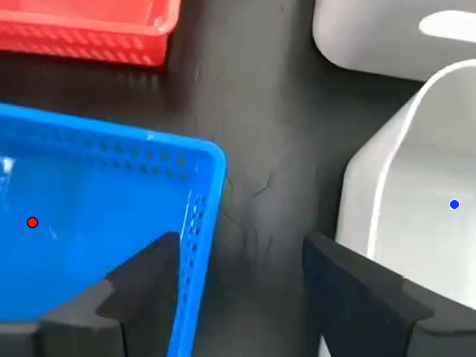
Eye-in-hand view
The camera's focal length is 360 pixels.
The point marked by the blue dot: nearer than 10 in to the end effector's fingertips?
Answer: Yes
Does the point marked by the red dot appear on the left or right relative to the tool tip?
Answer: Left!
